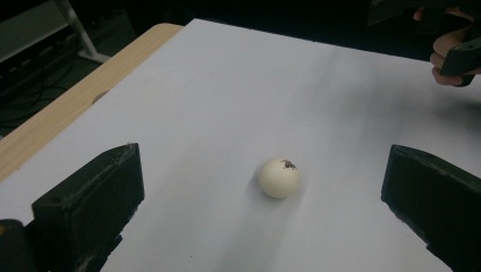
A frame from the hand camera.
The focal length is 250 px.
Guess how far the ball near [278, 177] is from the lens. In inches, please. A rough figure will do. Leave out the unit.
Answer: 9
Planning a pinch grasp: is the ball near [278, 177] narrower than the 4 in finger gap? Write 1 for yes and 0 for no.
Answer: 1
